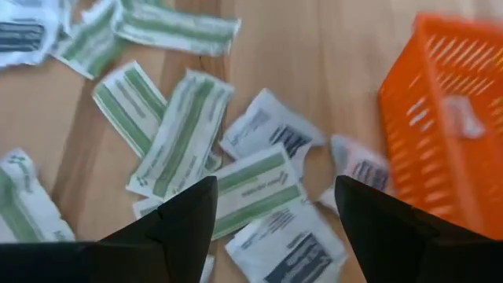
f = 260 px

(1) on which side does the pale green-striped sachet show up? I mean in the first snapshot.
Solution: Left.
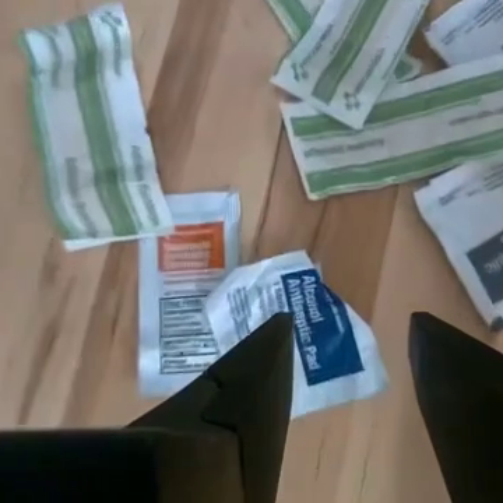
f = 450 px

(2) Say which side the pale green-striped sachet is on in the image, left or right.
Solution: Right.
